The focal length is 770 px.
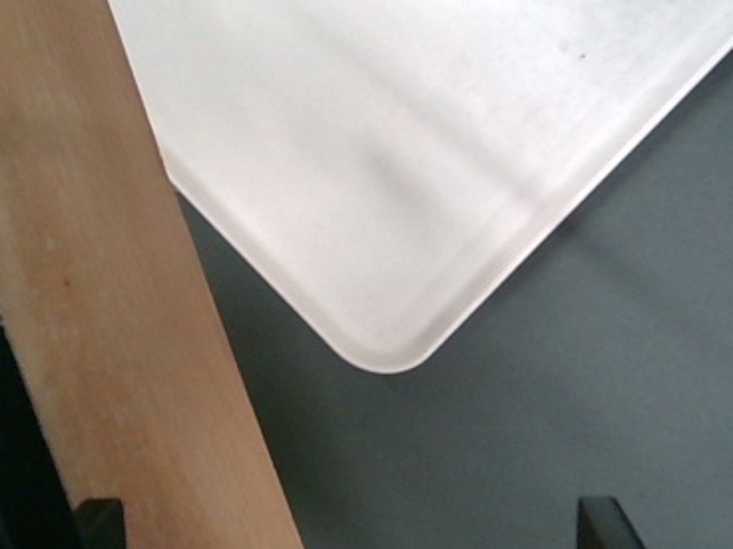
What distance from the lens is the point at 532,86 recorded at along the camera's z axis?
324 mm

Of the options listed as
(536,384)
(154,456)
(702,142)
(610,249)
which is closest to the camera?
(154,456)

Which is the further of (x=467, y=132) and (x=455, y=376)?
(x=455, y=376)

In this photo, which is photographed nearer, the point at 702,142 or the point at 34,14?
the point at 34,14

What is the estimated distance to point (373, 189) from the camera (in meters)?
0.36

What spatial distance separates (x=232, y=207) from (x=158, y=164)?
18.0cm

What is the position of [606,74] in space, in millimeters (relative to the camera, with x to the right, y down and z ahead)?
(99, -83, 312)

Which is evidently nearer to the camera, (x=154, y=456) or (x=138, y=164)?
(x=154, y=456)

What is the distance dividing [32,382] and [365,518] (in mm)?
278

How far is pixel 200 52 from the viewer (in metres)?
0.38

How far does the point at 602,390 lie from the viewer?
1.132 feet

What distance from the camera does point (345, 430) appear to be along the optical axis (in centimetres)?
40.1

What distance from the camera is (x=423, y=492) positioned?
392 mm

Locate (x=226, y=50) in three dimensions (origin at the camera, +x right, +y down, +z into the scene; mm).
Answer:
(-68, -110, 373)

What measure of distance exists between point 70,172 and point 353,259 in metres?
0.20

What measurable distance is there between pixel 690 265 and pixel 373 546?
219 mm

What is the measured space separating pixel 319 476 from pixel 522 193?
18.9 cm

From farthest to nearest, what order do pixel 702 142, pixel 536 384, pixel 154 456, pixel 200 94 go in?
pixel 200 94 > pixel 536 384 > pixel 702 142 > pixel 154 456

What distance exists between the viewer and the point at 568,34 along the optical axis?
31.4 cm

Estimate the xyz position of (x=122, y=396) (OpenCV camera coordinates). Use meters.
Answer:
(-0.057, 0.028, 0.181)

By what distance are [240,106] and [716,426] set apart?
0.27 meters

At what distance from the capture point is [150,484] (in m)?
0.18

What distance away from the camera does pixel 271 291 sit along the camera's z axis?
15.70 inches
